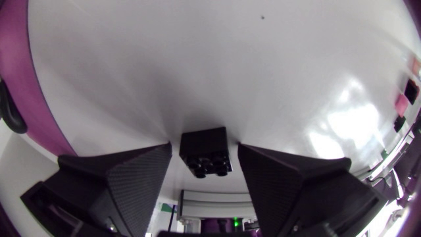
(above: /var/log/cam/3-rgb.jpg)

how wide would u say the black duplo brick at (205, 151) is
From the image, the width of the black duplo brick at (205, 151) is estimated at 2.9 centimeters.
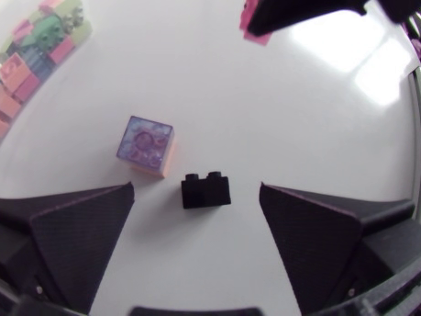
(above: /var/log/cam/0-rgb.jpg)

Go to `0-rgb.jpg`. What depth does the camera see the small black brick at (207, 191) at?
From where the picture was taken, the small black brick at (207, 191) is about 13.3 centimeters away.
